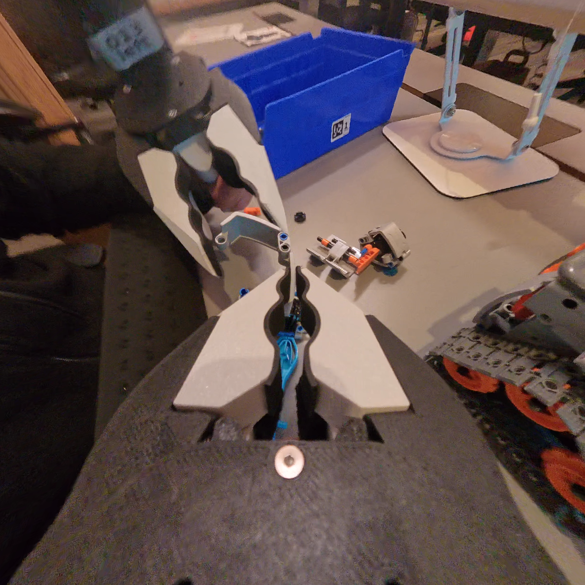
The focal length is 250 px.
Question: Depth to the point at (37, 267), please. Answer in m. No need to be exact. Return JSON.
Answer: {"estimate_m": 0.25}

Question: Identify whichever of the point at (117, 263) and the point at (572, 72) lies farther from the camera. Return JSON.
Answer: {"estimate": "point at (572, 72)"}

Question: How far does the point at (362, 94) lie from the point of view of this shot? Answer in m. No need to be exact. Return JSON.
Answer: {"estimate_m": 0.37}

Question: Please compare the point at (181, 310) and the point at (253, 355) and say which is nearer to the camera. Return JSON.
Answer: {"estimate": "point at (253, 355)"}

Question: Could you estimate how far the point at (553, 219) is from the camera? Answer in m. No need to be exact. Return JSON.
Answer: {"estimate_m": 0.29}

